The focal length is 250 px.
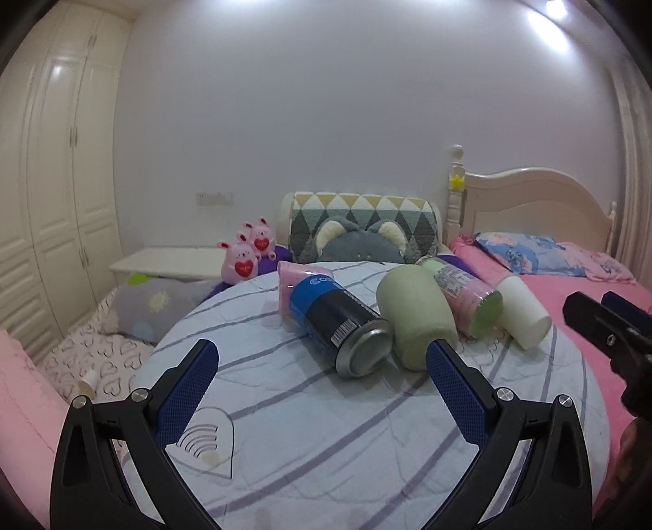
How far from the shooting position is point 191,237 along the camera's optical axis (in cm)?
138.9

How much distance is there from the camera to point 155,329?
0.81 meters

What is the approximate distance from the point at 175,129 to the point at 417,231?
4.721 ft

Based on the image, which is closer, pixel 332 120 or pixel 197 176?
pixel 332 120

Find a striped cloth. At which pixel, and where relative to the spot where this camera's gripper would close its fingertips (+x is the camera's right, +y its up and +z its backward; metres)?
(326, 428), offset (0.005, -0.085, -0.030)

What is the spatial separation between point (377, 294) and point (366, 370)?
99 millimetres

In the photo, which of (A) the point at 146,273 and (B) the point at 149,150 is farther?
(B) the point at 149,150

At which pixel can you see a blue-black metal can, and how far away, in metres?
(340, 326), 0.206 metres

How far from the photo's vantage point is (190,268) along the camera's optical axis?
1.11 metres

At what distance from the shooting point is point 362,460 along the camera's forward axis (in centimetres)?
13.2

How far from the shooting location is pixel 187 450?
4.92 inches

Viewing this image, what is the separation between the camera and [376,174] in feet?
3.75

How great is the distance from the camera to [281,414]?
0.566 feet

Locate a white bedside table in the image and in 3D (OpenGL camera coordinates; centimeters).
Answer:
(179, 263), at (-73.3, 2.4, -117.2)

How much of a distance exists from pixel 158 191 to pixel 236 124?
669 mm

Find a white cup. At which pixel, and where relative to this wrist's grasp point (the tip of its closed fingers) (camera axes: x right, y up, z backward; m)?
(522, 312), offset (0.236, -0.017, -0.090)

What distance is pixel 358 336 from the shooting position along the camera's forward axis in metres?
0.19

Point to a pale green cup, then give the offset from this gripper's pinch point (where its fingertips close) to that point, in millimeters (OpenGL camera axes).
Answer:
[414,318], offset (85, -11, -83)

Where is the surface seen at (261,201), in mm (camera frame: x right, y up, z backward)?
(-307, 347, -1260)

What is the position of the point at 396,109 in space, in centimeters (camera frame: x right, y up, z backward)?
(36.9, 77.1, -100.5)

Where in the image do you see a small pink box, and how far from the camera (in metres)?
(302, 274), 0.294 metres

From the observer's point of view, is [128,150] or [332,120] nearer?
[332,120]

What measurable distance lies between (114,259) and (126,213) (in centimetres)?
34.8
